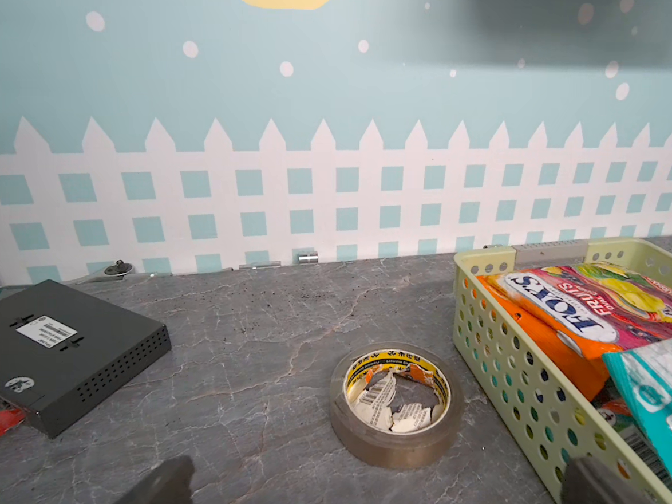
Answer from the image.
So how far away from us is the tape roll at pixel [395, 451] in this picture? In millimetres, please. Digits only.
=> 246
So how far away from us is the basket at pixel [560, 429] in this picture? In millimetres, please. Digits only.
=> 223
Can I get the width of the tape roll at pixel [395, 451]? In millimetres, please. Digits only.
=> 96
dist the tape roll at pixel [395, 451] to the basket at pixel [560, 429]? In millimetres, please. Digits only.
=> 99
